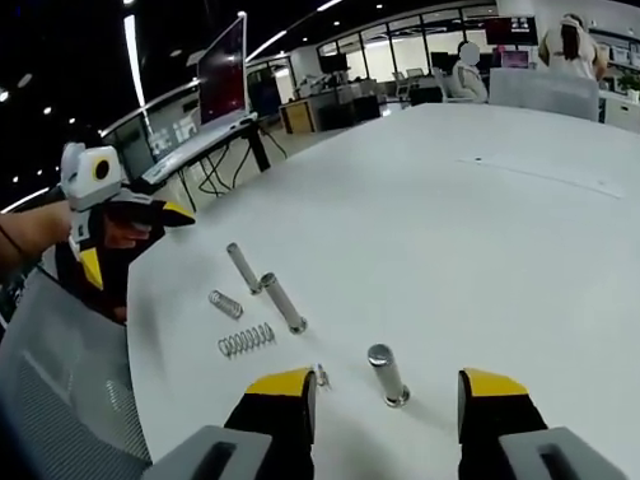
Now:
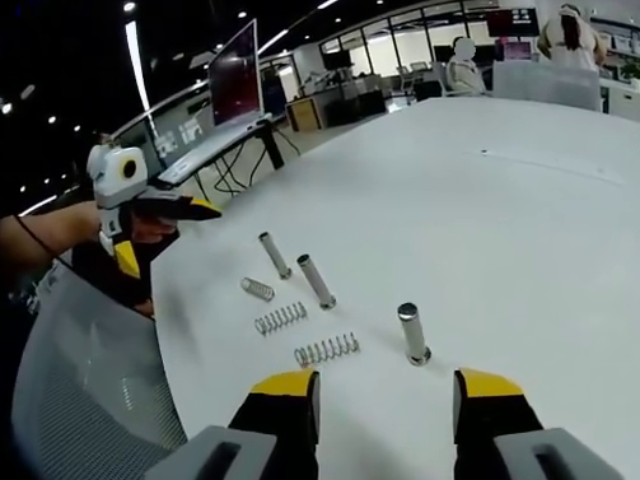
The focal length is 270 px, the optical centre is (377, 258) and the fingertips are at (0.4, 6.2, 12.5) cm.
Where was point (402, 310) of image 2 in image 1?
[373, 354]
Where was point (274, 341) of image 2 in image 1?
[239, 365]
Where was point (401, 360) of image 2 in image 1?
[377, 398]
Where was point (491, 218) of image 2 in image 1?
[486, 232]
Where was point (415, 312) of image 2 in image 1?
[389, 357]
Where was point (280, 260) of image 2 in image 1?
[250, 274]
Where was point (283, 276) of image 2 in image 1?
[253, 291]
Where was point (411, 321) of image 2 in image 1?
[385, 366]
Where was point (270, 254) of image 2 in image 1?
[239, 267]
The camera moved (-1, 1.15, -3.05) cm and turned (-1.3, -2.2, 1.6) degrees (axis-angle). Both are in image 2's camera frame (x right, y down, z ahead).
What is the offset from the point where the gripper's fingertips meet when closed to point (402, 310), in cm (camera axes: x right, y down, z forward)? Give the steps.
In image 1: (373, 354)
Lens distortion: too large to triangulate
Estimated depth ≈ 15.3 cm
Right of the camera = (x − centre x) × depth ÷ focal length = (402 − 377) × 15.3 ÷ 270 = 1.4 cm
Down from the camera = (y − centre y) × depth ÷ focal length = (310 − 258) × 15.3 ÷ 270 = 2.9 cm
Offset = (right, down, depth) − fingertips = (1.4, 2.9, 15.3) − (0.4, 6.2, 12.5) = (1.0, -3.3, 2.8) cm
Is that point where the fingertips would close? no
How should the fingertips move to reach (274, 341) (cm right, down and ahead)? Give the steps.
In image 1: (239, 365)
Lens distortion: too large to triangulate
Estimated depth ≈ 22.9 cm
Right of the camera ≈ -9.5 cm
Down from the camera ≈ 7.7 cm
Offset = (right, down, depth) − fingertips = (-9.5, 7.7, 22.9) − (0.4, 6.2, 12.5) = (-9.9, 1.5, 10.4) cm
Is that point where the fingertips would close? no
